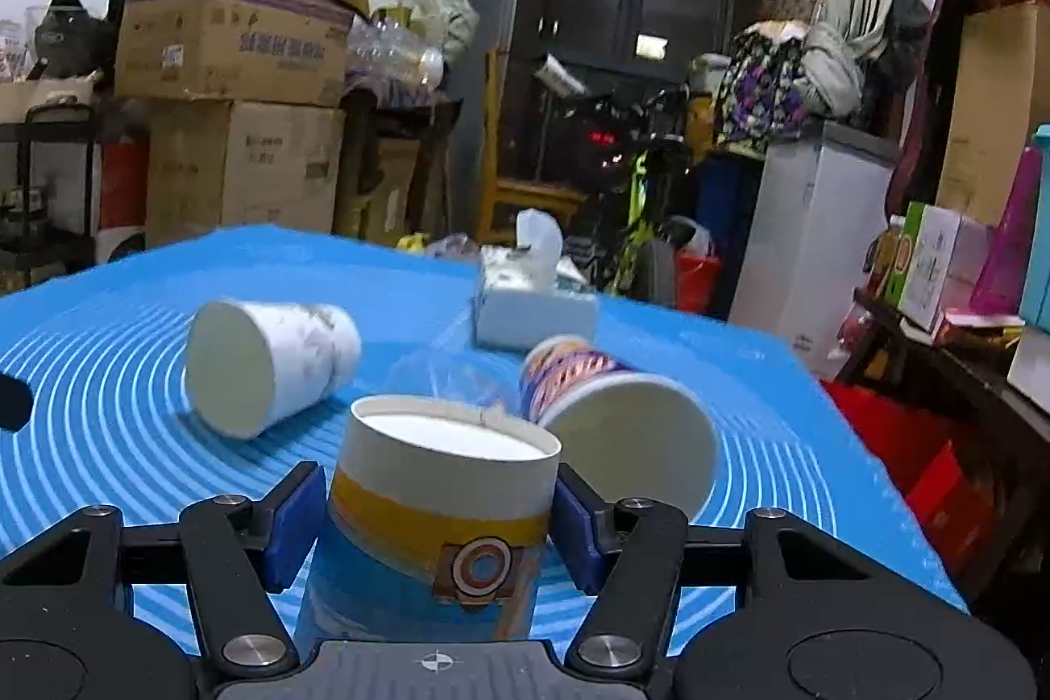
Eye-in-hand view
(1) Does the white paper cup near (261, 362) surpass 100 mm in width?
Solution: No.
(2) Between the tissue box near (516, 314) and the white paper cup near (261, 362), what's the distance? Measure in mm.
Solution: 234
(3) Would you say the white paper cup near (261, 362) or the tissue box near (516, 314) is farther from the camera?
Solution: tissue box
